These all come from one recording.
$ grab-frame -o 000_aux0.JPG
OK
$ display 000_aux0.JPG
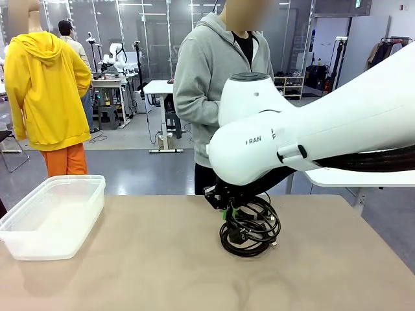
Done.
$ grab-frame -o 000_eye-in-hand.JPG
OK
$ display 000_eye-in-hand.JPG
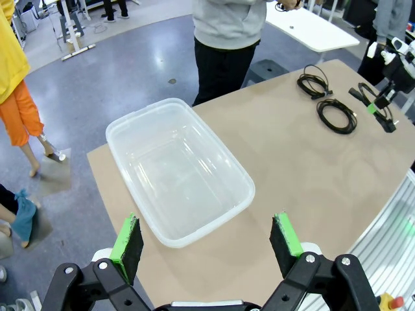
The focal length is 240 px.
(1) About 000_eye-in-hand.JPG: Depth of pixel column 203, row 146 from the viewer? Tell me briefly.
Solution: 0.55m or so.
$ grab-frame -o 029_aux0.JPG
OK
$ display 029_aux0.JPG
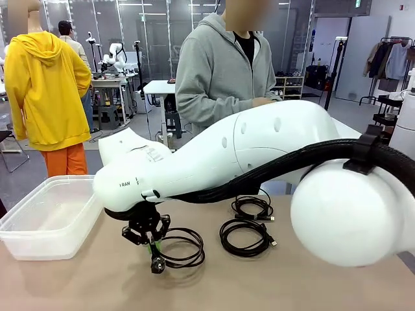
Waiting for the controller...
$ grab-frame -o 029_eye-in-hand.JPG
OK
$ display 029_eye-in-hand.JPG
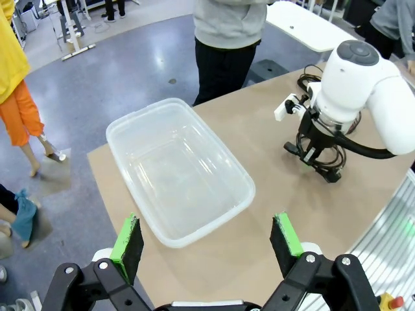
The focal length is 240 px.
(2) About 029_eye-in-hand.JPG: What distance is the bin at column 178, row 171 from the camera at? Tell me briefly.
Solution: Somewhere near 0.58m.
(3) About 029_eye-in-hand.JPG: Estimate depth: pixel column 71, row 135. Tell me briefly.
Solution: 1.79m or so.
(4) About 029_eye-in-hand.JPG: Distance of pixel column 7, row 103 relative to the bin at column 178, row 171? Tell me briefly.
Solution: About 1.28m apart.
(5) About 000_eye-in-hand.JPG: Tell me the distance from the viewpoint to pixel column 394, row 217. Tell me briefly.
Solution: Somewhere near 0.67m.
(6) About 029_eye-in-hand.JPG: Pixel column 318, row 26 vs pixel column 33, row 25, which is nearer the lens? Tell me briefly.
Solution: It looks like pixel column 318, row 26 is nearer.
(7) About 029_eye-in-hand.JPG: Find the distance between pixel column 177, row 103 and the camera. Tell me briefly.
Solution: 0.57m or so.
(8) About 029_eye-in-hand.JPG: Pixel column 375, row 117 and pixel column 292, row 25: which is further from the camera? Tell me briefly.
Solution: Pixel column 292, row 25 is the farther one.
